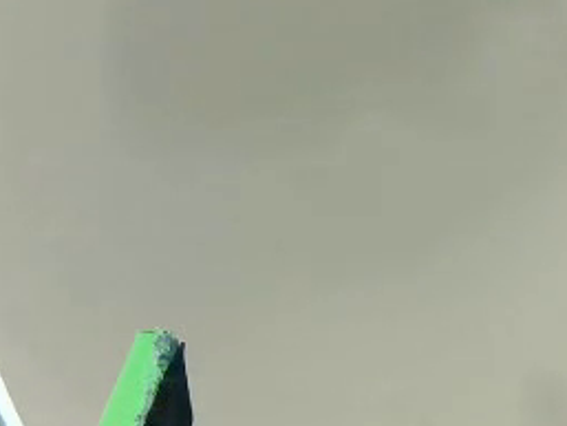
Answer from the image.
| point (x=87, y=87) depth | 0.428 meters |
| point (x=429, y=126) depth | 0.410 meters |
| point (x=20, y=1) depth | 0.440 meters |
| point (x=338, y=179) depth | 0.409 meters |
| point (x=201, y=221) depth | 0.411 meters |
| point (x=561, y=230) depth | 0.397 meters |
